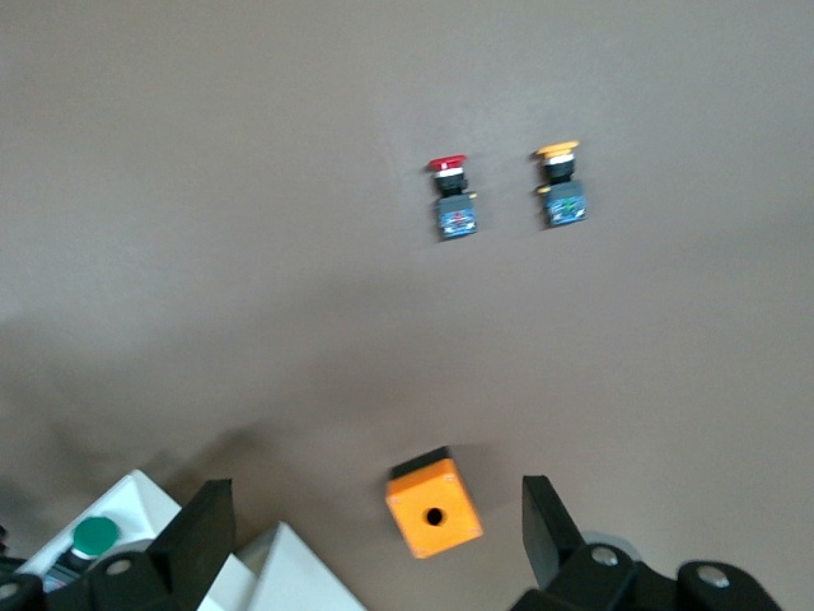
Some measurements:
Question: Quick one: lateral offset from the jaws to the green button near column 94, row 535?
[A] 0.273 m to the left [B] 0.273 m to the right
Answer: A

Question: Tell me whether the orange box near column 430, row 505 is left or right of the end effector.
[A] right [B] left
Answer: A

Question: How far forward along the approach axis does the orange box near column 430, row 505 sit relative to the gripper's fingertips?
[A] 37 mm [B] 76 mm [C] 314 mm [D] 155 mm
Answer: C

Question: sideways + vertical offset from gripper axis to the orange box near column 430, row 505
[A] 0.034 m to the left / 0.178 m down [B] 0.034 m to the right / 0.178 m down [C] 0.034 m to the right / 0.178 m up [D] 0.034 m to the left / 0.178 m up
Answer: B

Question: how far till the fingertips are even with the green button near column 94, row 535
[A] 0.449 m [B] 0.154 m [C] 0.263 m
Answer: C

